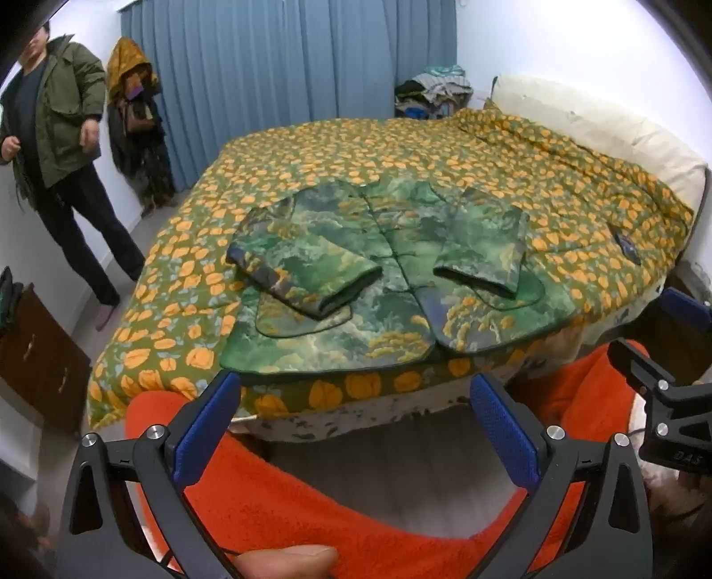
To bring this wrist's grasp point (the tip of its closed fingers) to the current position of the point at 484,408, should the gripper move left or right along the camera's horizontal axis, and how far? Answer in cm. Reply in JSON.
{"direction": "right", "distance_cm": 5.3}

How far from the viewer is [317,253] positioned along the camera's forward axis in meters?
0.47

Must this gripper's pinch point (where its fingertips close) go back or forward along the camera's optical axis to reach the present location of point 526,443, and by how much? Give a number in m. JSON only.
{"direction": "back", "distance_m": 0.068}

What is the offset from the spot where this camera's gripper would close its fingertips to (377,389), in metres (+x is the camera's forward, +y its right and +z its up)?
(0.218, 0.032, -0.089)

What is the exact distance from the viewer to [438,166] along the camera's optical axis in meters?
0.94

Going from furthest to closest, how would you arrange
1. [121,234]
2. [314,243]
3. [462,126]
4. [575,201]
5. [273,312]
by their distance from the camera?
[462,126] > [121,234] > [575,201] > [314,243] > [273,312]

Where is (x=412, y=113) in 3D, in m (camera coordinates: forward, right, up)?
(2.135, 0.554, 1.713)

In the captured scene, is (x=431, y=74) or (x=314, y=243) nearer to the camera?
(x=314, y=243)

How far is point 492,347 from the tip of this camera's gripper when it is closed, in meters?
0.28

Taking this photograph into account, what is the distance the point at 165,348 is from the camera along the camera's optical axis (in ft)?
1.24

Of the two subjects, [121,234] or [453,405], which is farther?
[121,234]

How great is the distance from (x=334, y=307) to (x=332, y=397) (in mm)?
122

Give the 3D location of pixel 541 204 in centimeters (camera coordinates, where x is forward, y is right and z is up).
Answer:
(72.3, 62.6, 30.5)

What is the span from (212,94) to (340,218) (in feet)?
7.40

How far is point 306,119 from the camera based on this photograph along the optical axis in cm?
209.6

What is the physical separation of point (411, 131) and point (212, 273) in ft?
4.65

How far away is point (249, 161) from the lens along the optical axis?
1052mm

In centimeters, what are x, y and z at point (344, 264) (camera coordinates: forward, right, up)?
(43.7, -1.5, 4.9)

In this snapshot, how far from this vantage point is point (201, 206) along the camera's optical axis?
75.4 cm

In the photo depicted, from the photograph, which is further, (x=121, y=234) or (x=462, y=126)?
(x=462, y=126)

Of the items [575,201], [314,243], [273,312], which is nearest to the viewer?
[273,312]

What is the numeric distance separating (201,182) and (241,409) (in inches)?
37.38

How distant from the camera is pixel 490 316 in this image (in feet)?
1.21

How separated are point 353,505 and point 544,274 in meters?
0.71

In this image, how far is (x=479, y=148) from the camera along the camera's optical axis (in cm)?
112.2

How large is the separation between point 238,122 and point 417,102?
165.6 cm

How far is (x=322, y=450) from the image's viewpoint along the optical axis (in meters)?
0.69
